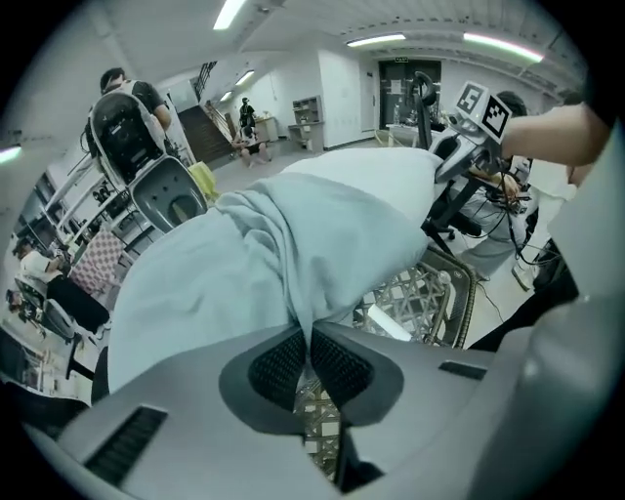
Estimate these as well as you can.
Operator: Of point [286, 150] and point [244, 182], which sits deeper in the scene?
Robot: point [286, 150]
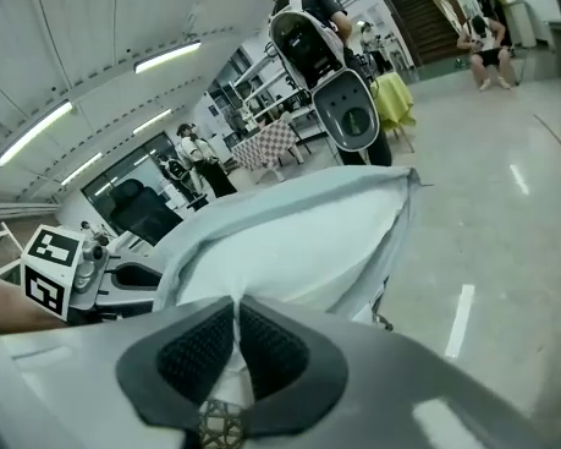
Operator: Of point [395, 110] and point [76, 282], which sits deeper in the scene?
Robot: point [395, 110]
